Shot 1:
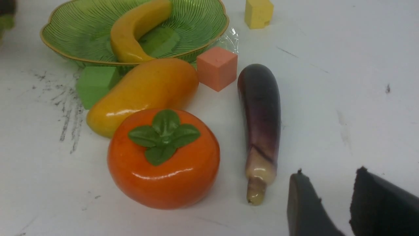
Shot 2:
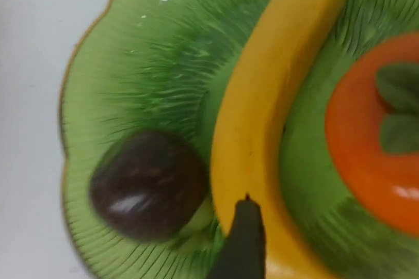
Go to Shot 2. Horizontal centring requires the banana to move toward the left.
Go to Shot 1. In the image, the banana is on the left.
